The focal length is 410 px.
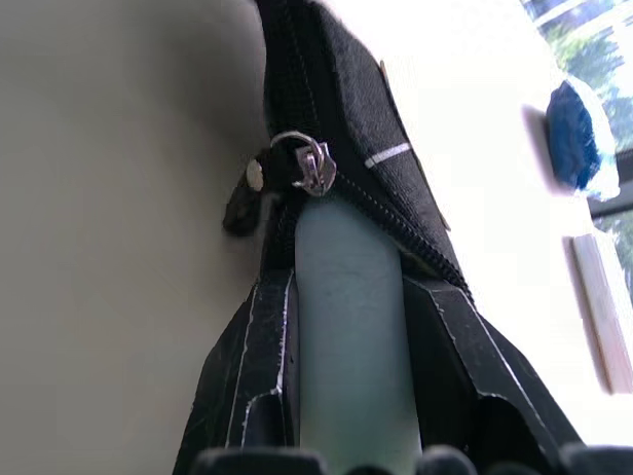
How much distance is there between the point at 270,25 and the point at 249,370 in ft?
0.30

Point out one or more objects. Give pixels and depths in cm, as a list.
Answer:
- metal zipper slider (311, 168): 9.2 cm
- highlighter (350, 330): 8.0 cm

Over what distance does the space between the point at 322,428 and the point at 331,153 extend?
0.06 m

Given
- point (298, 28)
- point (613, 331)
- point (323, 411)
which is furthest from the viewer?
point (613, 331)

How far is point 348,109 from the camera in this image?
97 mm

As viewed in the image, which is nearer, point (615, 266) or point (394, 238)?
point (394, 238)

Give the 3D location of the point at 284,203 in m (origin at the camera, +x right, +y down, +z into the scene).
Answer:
(-0.008, -0.008, 0.095)

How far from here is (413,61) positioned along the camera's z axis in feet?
0.92

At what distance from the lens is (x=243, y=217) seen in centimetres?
13.4

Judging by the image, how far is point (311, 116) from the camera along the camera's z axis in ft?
0.32

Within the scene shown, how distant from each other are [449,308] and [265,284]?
36mm

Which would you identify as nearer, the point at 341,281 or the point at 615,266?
the point at 341,281

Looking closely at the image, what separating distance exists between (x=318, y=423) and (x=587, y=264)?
1.446ft

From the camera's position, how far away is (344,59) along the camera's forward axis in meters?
0.10

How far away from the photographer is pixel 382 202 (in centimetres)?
8.8

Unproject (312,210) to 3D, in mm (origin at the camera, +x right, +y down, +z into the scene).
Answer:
(-1, -6, 93)

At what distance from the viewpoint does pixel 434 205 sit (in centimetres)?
9.3

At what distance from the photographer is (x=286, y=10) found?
0.11 meters
